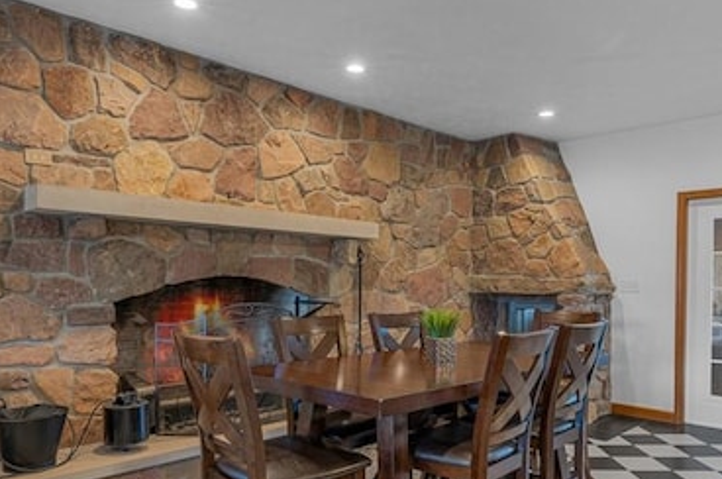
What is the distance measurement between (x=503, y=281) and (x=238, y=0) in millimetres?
3165

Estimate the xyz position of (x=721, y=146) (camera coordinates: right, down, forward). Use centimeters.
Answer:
(274, -70, 461)

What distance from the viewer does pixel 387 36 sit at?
3.36m

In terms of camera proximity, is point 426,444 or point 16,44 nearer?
point 426,444

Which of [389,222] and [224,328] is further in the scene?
[389,222]

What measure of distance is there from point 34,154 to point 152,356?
1.28m

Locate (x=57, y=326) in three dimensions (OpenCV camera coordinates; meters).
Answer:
(-1.48, 0.44, 3.04)

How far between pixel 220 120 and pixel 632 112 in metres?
3.03

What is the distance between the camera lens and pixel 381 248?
187 inches

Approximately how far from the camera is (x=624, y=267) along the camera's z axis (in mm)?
5131

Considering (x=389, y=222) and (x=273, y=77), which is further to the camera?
(x=389, y=222)

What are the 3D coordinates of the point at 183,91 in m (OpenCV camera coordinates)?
(-0.99, -0.82, 3.60)

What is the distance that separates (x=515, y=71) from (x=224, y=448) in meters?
2.92

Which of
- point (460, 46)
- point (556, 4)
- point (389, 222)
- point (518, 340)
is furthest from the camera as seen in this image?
point (389, 222)

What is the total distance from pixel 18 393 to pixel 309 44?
229 cm

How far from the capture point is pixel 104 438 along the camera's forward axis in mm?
3084

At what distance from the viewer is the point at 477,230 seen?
5.49m

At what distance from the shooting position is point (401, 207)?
16.2 ft

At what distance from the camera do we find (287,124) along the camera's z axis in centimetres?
414

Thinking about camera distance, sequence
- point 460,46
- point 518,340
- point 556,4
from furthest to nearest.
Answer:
point 460,46, point 556,4, point 518,340

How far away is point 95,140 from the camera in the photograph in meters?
3.24

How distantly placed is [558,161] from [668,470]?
2894 mm

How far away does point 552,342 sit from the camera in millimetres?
2156
